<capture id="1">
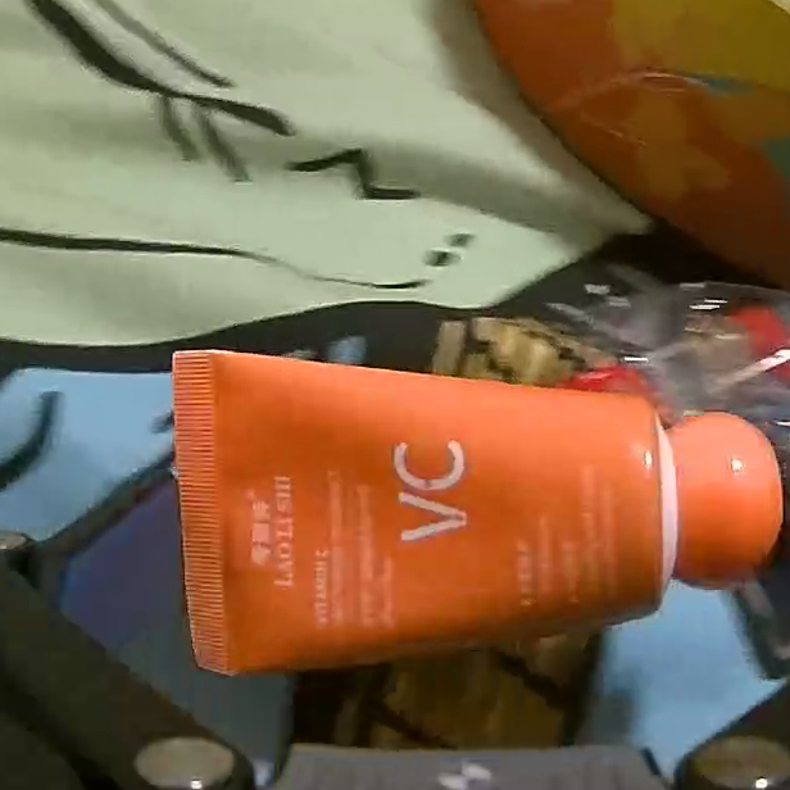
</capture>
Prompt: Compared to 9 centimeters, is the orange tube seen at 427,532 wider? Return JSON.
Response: {"value": false}

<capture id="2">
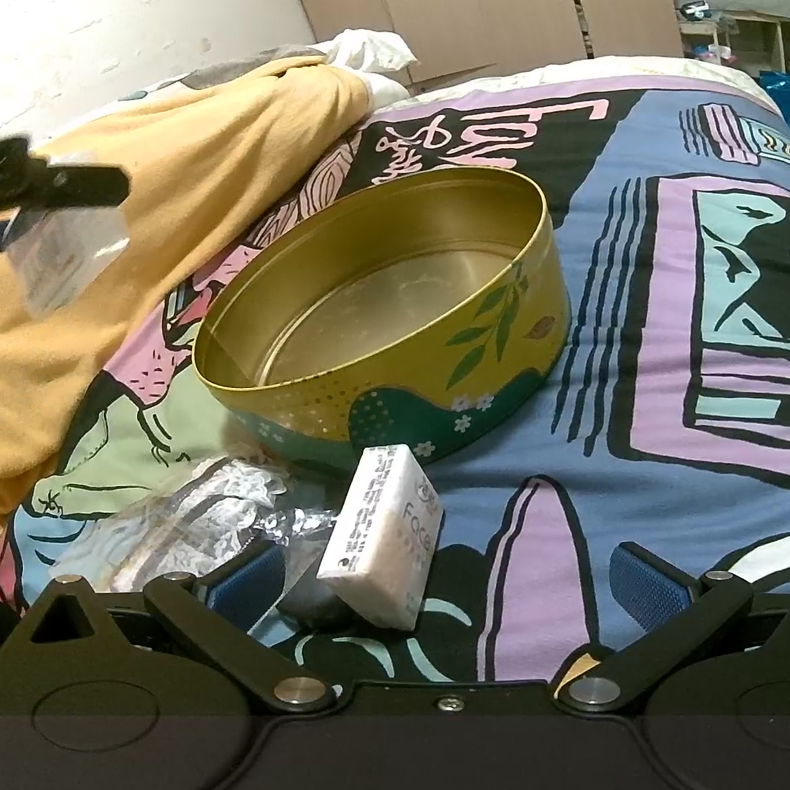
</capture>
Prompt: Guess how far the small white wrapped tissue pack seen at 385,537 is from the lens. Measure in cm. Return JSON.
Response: {"value_cm": 20.5}

